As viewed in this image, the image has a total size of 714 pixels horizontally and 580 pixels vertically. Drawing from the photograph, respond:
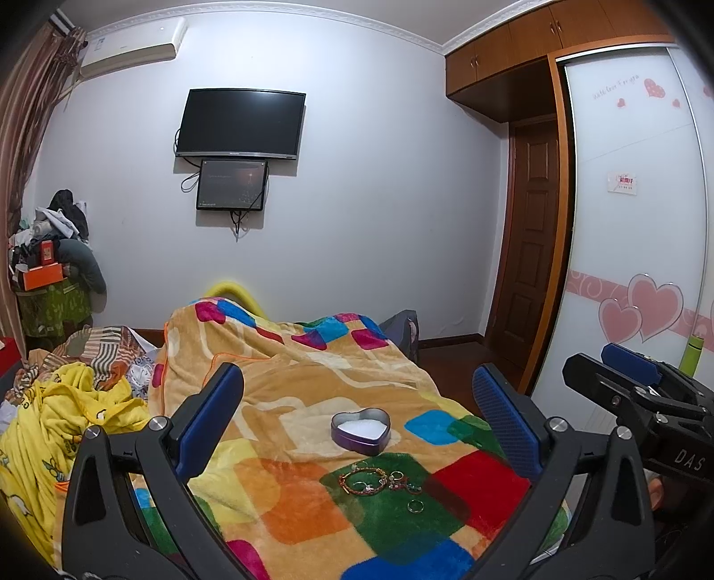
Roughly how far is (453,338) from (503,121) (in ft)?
6.591

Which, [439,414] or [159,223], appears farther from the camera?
[159,223]

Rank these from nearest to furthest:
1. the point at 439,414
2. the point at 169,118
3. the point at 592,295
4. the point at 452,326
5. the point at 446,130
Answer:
the point at 439,414, the point at 592,295, the point at 169,118, the point at 446,130, the point at 452,326

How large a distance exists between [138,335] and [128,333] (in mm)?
55

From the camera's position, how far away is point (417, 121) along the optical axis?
1.673 metres

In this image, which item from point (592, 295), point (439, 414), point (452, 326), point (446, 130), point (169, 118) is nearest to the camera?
point (439, 414)

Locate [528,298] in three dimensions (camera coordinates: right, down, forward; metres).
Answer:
(1.312, 0.085, 1.824)

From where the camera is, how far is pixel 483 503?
25.8 centimetres

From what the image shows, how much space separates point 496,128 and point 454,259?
1.299 m

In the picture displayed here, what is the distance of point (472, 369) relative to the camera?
186.9 centimetres

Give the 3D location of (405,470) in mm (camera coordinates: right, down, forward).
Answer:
(71, 269, 335)

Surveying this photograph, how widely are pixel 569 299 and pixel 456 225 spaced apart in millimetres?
1145

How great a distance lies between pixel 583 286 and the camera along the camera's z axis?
0.920 m

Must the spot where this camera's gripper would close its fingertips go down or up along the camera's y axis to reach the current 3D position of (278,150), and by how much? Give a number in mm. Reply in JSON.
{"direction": "up", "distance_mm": 811}

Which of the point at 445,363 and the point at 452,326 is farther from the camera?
the point at 452,326

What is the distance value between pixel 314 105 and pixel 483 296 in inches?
79.95

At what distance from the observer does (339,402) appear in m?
0.508

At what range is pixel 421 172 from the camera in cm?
177.8

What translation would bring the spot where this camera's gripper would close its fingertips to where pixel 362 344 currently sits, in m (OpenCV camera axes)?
(0.016, 0.164, 0.817)

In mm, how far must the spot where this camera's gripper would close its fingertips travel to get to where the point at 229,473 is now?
279

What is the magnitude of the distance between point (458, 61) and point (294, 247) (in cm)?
190.5

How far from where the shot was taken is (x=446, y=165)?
6.006 ft

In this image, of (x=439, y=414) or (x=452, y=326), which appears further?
(x=452, y=326)

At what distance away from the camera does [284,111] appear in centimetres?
131.7

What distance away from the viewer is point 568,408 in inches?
36.30

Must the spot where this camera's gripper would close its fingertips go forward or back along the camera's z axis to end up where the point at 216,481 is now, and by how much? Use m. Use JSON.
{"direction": "forward", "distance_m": 0.105}

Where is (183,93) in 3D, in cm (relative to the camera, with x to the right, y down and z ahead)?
(-107.5, -119.9, 110.6)
